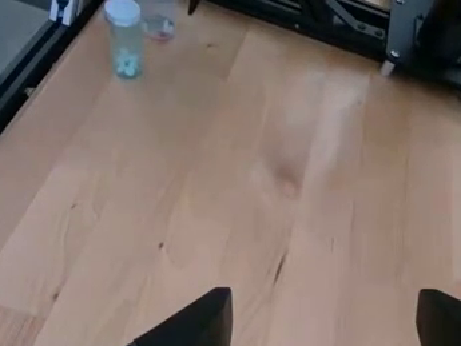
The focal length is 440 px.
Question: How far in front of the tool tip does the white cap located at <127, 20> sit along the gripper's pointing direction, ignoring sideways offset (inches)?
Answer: About 11.1 inches, forward only.

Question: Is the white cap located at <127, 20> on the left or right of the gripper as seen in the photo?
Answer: left

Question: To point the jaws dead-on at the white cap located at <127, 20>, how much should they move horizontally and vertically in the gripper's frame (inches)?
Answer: Shift 5.3 inches left and 3.8 inches up.

